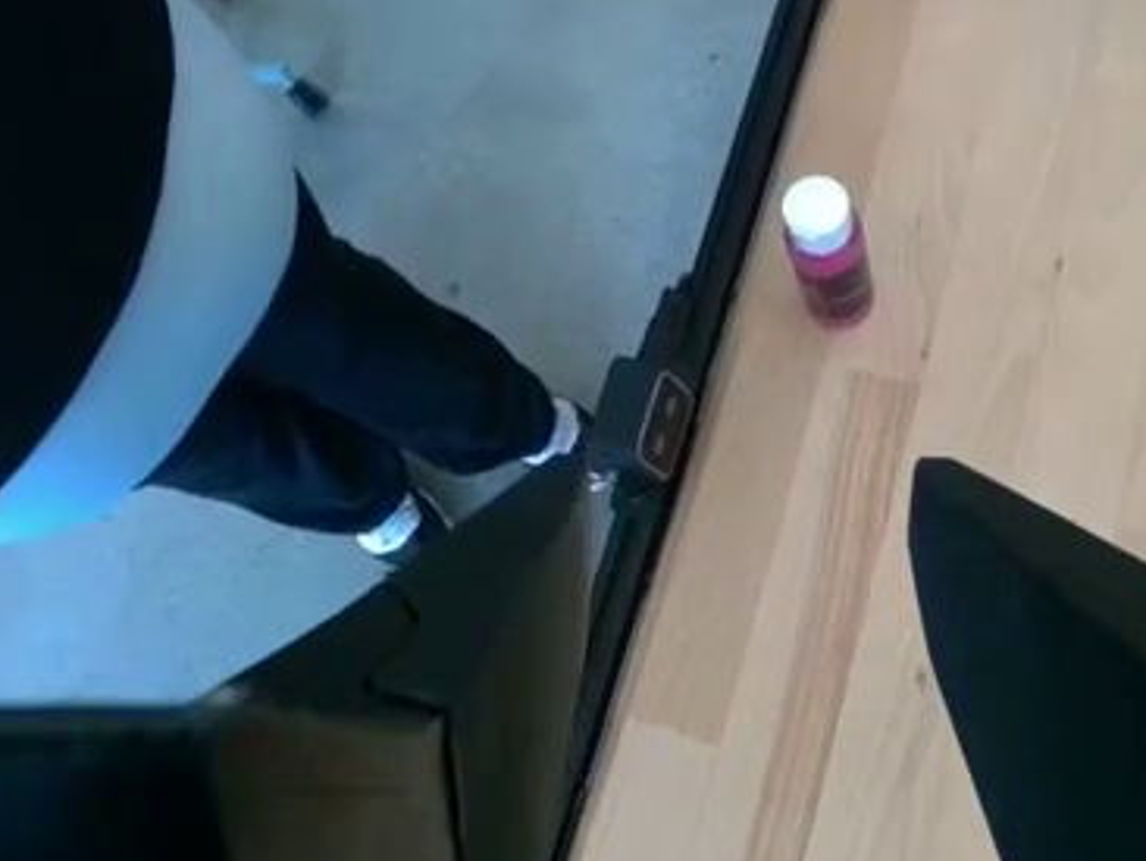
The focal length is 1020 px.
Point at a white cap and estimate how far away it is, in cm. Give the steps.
Position in the image: (812, 205)
Edge pixels: (815, 176), (815, 255)
Span in the image = 255 - 176 = 79 px
True span ~ 3.2 cm
Distance from the camera = focal length * true span / span in the image = 1020 * 3.2 / 79 = 41.3 cm
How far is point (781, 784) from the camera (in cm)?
43.1
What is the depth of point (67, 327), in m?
0.56
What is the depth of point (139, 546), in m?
1.53
